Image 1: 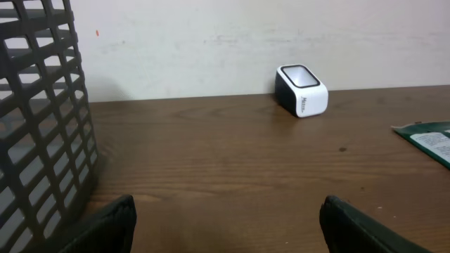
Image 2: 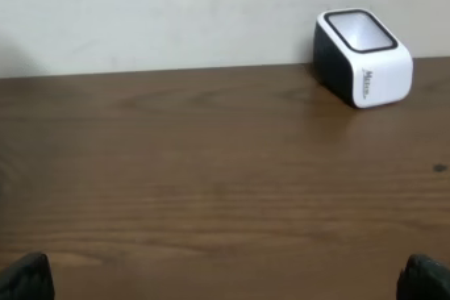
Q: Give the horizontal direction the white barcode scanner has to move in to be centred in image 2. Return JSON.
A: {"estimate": "left"}
